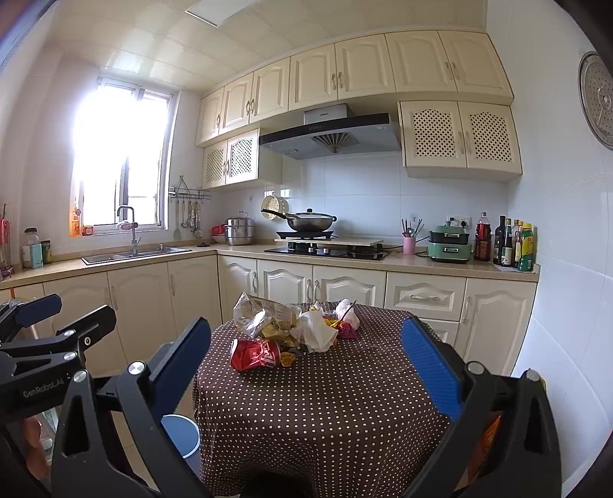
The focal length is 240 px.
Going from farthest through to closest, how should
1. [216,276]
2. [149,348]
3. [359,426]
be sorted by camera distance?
[216,276] → [149,348] → [359,426]

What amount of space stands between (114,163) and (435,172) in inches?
95.87

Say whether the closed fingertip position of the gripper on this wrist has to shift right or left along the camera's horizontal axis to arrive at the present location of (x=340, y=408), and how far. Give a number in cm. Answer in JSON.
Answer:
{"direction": "right", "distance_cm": 5.2}

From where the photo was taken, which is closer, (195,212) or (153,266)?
(153,266)

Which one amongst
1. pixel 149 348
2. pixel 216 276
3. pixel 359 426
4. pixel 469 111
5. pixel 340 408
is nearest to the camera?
pixel 359 426

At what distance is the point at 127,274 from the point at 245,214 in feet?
3.98

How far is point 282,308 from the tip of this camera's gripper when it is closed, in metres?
0.39

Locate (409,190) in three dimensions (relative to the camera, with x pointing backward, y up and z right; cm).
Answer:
(-150.6, 42.4, 72.8)

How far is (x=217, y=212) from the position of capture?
2324 millimetres

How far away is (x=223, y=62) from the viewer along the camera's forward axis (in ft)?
4.70

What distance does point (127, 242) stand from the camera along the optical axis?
1.49 meters

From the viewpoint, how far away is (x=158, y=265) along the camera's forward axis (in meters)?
1.27

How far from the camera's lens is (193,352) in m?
0.09

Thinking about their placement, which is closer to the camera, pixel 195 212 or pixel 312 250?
pixel 312 250

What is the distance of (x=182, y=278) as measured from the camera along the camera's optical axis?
1441 mm

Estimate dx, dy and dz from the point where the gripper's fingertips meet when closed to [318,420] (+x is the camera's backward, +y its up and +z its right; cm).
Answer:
(-14.6, -20.5, 1.8)

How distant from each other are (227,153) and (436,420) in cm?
225.5

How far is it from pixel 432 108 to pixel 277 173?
4.469ft

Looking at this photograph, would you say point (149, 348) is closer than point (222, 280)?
Yes

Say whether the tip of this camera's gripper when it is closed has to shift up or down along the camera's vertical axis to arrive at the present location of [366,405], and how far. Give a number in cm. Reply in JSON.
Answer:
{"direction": "down", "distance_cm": 20.2}

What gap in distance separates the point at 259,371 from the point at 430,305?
36.28 inches

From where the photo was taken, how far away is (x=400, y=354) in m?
0.44

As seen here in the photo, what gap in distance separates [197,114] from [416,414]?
2.69 m

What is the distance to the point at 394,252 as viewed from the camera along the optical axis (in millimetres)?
1517

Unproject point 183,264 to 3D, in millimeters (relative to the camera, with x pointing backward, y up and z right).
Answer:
(-1443, -92, -818)

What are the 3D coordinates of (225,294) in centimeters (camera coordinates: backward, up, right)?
(-171.8, -32.9, -60.7)

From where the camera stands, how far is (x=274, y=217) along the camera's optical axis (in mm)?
2093
